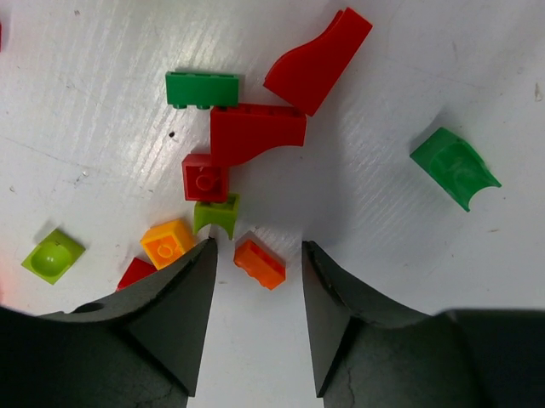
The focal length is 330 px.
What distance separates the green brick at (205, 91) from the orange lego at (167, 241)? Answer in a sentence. The direct distance between the green brick at (205, 91) and the orange lego at (167, 241) works out to 2.5 in.
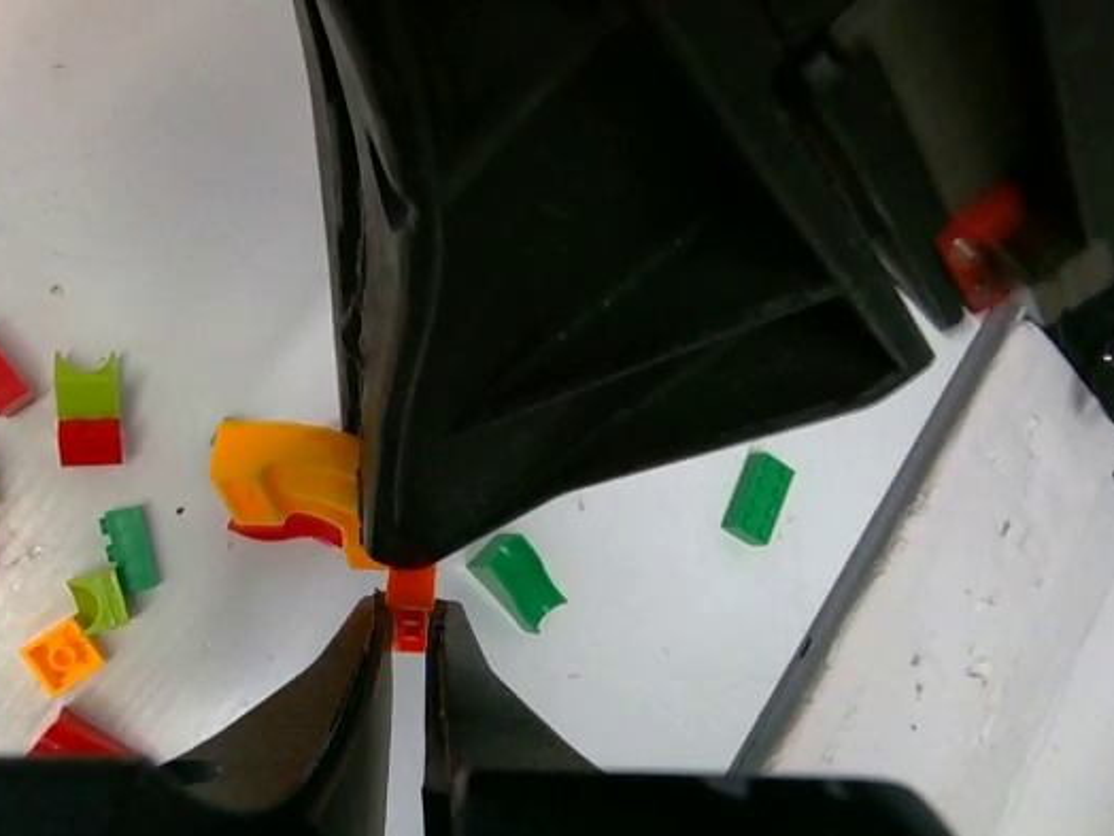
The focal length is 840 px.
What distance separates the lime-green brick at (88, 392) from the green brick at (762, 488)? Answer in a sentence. The direct distance between the lime-green brick at (88, 392) and the green brick at (762, 488) works out to 9.1 in.
